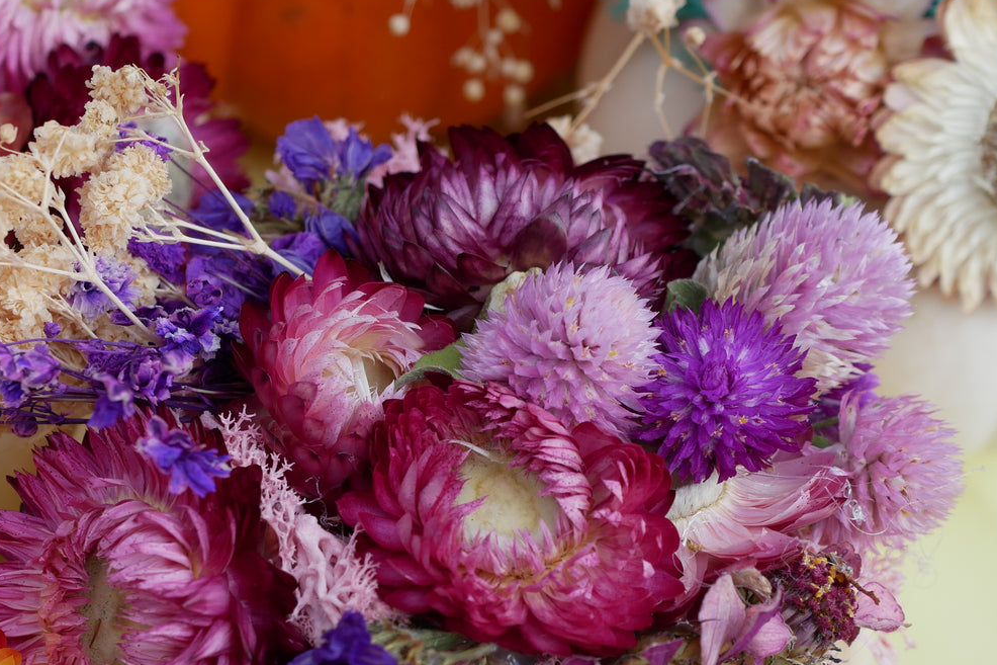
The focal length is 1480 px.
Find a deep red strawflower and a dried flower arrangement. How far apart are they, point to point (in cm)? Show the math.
Deep red strawflower: pixel (517, 522), depth ≈ 18.3 cm
Dried flower arrangement: pixel (425, 463), depth ≈ 18.0 cm
Offset across the image ≈ 1.4 cm
Depth offset = 18.3 − 18.0 = 0.3 cm
Distance = √(offset across the image² + depth offset²) = √(1.4² + 0.3²) = 1.4 cm
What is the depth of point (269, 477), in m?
0.182
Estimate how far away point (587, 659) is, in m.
0.182
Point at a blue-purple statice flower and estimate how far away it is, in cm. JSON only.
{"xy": [63, 381], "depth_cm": 20.0}
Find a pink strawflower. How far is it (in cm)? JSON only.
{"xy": [143, 615], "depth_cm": 18.1}
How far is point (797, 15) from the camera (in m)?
0.262
